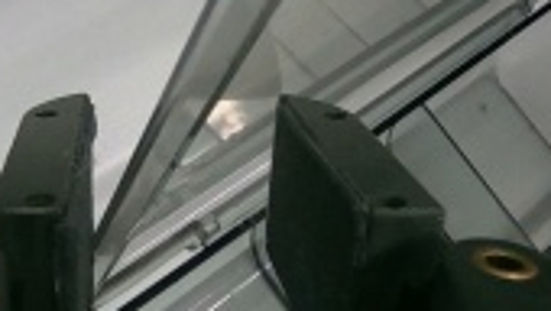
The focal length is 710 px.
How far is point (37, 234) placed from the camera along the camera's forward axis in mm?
78

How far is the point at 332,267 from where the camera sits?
0.296 feet

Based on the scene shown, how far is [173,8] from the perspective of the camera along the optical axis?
21.7 cm

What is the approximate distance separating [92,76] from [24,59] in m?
0.02

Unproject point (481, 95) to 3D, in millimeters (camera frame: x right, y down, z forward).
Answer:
(67, -20, 258)

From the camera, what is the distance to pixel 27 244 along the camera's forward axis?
0.255ft

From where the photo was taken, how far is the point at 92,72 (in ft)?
0.65

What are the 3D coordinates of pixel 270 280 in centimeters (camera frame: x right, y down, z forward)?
(-0.2, 3.4, 19.6)

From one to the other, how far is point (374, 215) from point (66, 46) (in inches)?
5.48

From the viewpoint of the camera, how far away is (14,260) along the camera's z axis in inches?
3.07

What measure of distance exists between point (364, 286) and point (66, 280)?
35 millimetres

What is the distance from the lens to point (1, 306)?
0.07 metres

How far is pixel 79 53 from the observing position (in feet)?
0.65

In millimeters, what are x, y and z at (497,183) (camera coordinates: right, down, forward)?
(70, 9, 246)

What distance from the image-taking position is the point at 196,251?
0.14 metres
